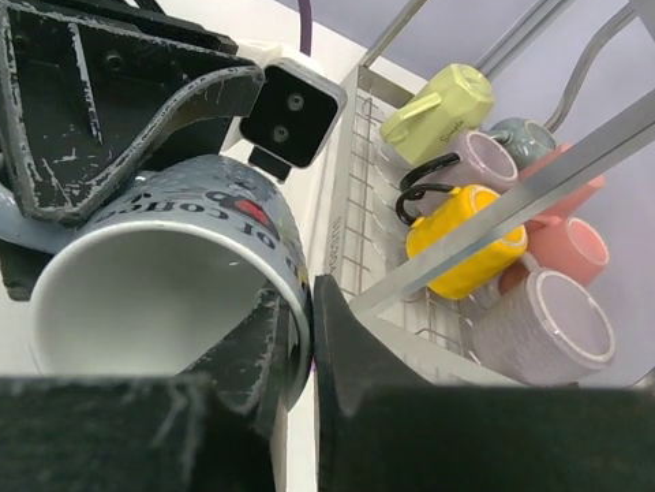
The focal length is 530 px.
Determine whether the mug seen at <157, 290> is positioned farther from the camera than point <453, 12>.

Nope

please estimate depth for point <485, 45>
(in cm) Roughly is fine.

Around 92 cm

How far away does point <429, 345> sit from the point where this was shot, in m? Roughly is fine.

Around 0.45 m

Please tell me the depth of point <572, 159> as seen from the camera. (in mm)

Around 268 mm

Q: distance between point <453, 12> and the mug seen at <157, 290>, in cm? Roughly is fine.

Around 85 cm

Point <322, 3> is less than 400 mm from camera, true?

Nope

